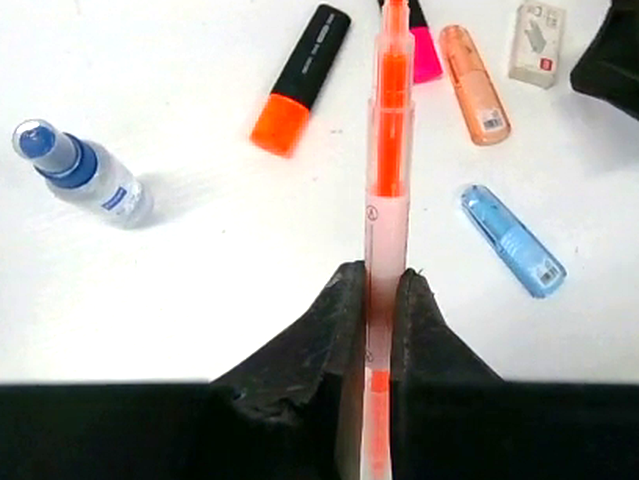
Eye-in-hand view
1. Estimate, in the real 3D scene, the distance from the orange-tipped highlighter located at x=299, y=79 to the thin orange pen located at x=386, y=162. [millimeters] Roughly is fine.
274 millimetres.
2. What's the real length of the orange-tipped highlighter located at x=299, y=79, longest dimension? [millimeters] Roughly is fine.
105 millimetres.
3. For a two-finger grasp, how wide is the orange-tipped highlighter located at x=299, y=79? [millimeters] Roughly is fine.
26 millimetres.
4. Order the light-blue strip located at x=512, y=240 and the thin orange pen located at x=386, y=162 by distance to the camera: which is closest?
The thin orange pen.
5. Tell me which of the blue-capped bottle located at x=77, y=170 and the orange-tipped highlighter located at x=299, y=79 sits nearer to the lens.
The blue-capped bottle.
